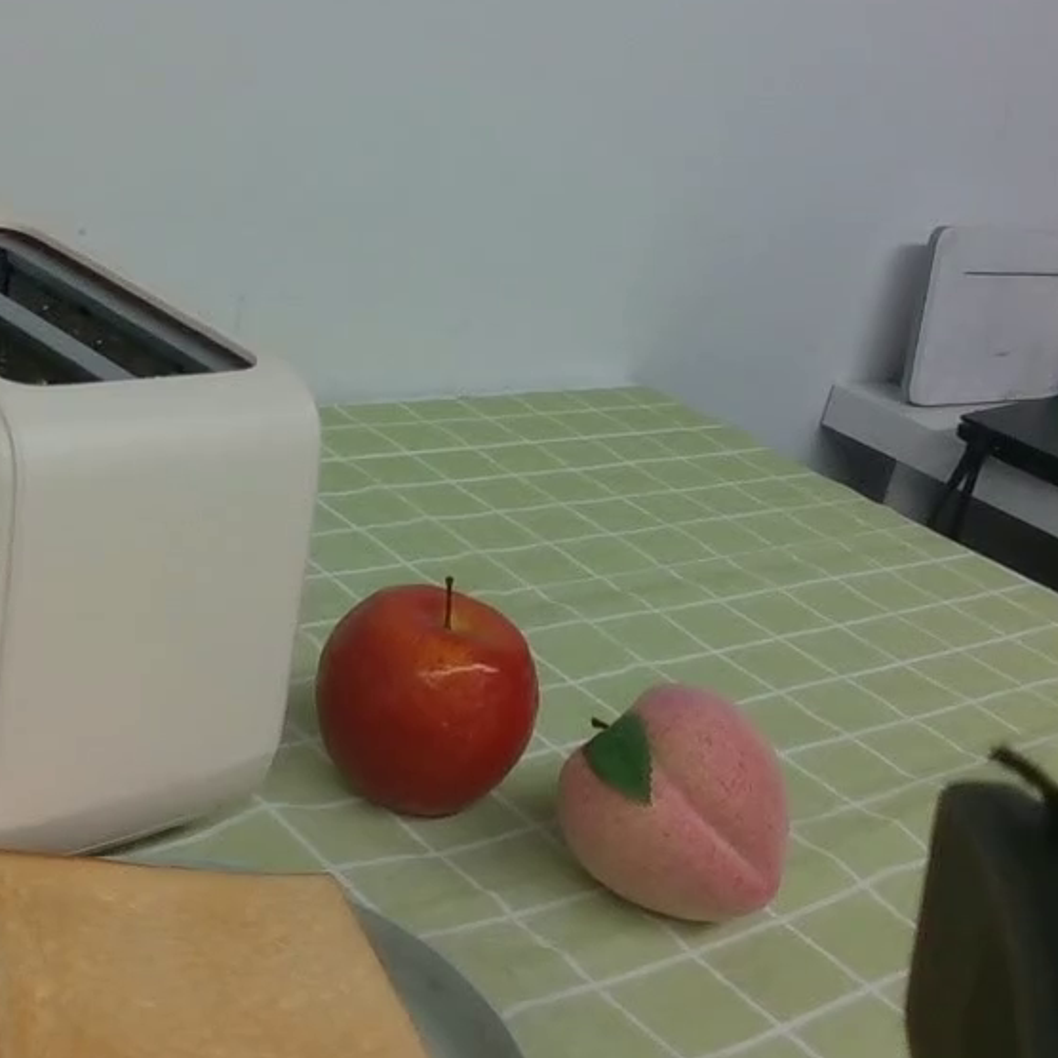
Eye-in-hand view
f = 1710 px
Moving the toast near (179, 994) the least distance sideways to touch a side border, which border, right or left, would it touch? left
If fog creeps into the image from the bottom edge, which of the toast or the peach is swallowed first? the toast
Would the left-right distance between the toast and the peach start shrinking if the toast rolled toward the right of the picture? yes
